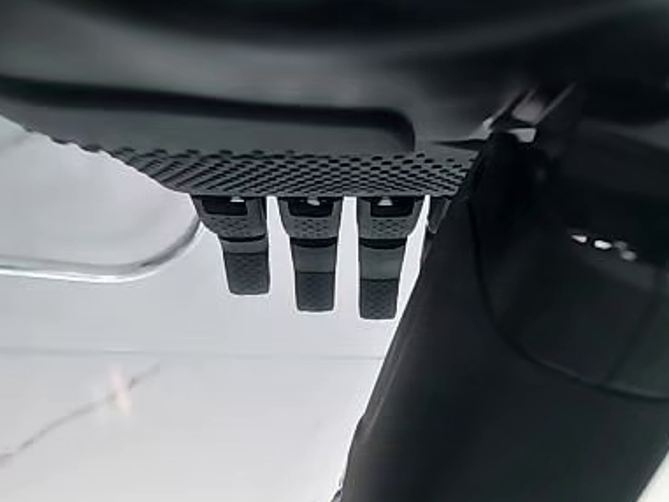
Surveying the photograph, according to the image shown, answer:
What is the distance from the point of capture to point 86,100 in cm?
6.4

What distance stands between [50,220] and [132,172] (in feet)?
0.339

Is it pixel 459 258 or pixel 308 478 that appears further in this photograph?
pixel 308 478

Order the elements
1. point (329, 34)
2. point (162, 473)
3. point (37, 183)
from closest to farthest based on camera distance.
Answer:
point (329, 34), point (37, 183), point (162, 473)

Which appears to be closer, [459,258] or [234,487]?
[459,258]

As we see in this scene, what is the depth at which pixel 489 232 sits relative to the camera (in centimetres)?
6.0

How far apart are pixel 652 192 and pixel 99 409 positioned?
767mm

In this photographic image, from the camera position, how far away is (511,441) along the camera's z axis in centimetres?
6.2

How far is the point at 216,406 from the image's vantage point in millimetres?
785

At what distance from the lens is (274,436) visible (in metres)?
0.854

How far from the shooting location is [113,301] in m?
0.668

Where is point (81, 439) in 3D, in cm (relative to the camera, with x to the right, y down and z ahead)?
(-33.7, 25.3, 70.3)

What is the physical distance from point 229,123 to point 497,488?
57mm

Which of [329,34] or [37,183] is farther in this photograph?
[37,183]

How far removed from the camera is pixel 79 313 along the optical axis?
2.146 feet

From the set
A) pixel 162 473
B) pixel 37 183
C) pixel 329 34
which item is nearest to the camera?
pixel 329 34

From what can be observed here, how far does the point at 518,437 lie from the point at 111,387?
73.1 cm

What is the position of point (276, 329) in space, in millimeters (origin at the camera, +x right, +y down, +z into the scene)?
(-86, 119, 793)

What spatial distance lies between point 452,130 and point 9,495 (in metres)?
0.821

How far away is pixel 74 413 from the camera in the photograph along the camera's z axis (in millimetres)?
687

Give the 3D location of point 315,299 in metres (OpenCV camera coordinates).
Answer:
(-0.007, 0.019, 0.200)

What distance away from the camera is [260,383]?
2.655 feet
